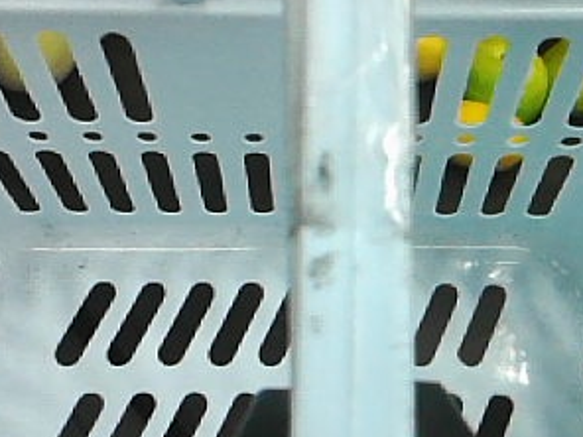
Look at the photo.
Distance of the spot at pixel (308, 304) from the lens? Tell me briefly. 9.7 centimetres, roughly.
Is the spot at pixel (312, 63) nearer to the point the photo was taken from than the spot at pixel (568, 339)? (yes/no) yes
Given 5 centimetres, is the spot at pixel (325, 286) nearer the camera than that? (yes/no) no
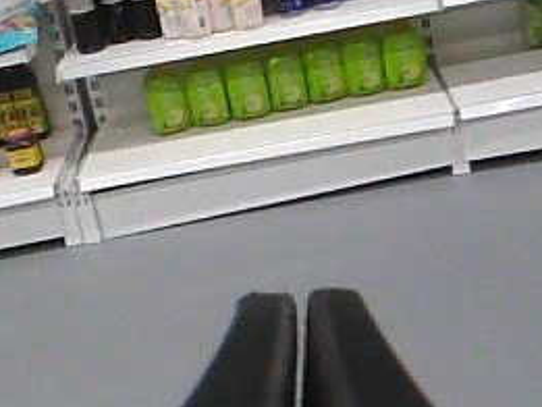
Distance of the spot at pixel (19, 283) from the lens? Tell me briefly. 228.3 centimetres, roughly.
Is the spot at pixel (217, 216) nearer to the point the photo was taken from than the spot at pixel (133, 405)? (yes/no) no
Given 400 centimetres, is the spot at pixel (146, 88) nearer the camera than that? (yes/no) yes
